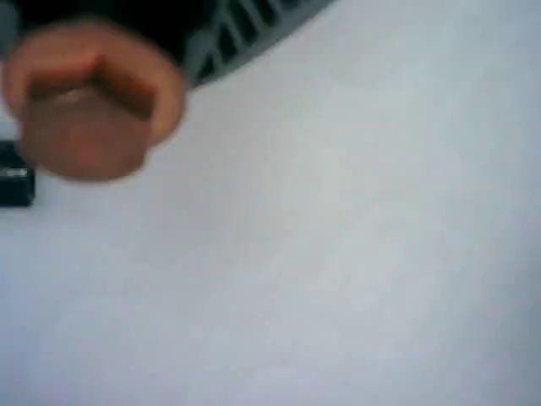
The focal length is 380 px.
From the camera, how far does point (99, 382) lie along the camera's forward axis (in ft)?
0.661
